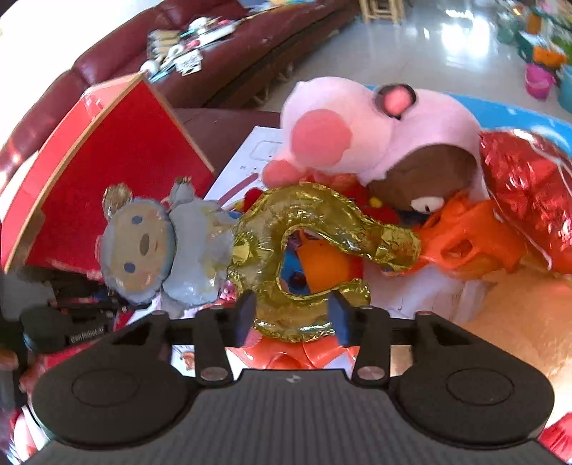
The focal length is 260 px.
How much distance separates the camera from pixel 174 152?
0.34 m

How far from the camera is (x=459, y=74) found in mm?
1191

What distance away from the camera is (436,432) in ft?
0.11

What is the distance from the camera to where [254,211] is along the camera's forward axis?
20.3 cm

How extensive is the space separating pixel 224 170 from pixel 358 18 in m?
2.45

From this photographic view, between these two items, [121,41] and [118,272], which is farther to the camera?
[121,41]

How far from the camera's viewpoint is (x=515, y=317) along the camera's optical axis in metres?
0.11

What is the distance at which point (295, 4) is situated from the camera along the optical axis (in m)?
1.34

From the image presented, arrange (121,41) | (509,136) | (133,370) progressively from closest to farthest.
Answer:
(133,370) < (509,136) < (121,41)

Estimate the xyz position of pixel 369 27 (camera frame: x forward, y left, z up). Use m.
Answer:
(1.796, -0.682, 1.837)

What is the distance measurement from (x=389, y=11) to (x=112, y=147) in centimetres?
265.4

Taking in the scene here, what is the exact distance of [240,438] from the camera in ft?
0.12

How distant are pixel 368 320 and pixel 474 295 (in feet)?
0.55

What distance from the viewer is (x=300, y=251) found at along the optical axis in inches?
9.49

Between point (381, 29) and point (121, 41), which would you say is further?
point (381, 29)

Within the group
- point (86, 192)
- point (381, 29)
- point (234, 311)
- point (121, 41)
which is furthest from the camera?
point (381, 29)

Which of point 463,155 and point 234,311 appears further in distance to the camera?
point 463,155

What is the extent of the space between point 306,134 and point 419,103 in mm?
104

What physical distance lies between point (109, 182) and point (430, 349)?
1.150ft

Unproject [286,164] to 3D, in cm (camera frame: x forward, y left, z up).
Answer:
(22.3, 0.5, 5.8)

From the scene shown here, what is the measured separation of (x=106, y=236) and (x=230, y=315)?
0.19m

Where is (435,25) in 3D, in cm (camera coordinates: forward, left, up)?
(163.2, -130.8, 189.9)

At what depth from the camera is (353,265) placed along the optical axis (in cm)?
22.5
